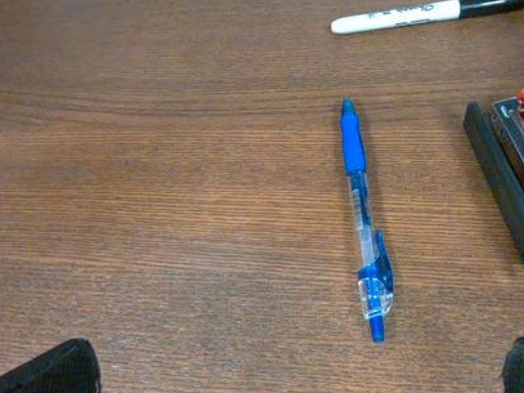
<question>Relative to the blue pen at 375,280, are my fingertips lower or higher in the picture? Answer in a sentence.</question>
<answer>In the picture, the fingertips appear lower than the blue pen at 375,280.</answer>
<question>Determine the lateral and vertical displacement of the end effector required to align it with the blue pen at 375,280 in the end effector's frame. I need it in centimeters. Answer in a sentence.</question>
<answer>The alignment correction needed for the blue pen at 375,280 in the gripper frame is 3.2 cm to the right and 4.1 cm down.</answer>
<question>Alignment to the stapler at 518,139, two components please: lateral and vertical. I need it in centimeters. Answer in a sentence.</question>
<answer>Centering the claw on the stapler at 518,139 means moving it 10.7 cm to the right and 1.2 cm up.</answer>
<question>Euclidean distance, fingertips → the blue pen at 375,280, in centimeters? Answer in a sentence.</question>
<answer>The blue pen sits 10.3 cm from the gripper's fingertips.</answer>
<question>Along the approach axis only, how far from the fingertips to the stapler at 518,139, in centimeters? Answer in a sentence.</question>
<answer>In the pointing direction, the distance still to close between the jaws and the stapler at 518,139 is 13.3 cm.</answer>
